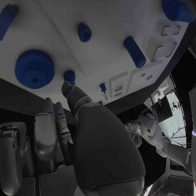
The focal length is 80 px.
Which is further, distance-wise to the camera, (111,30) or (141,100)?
(141,100)

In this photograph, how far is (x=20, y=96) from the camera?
130 mm

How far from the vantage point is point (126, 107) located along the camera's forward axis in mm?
614

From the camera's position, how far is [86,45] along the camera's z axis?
4.06 inches

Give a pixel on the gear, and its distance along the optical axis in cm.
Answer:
(35,68), 8.4 cm

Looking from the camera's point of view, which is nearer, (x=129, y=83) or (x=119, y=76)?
(x=119, y=76)

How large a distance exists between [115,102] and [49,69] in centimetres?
35.7

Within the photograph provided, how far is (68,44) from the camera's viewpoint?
9.1 centimetres

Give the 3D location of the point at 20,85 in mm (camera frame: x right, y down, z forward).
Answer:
(-143, -27, 109)

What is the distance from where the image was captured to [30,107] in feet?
0.588

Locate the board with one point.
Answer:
(58, 13)

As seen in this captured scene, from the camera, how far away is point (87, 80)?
19.0 cm

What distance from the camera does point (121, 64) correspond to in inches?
7.24

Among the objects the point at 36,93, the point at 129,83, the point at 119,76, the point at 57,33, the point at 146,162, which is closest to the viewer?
the point at 57,33

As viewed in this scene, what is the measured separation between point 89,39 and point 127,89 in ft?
0.838

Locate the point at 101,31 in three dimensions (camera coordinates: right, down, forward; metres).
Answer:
(0.007, -0.067, 0.094)

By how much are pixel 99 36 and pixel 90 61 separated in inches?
1.48

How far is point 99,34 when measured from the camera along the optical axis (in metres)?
0.096

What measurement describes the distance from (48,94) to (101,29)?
158mm
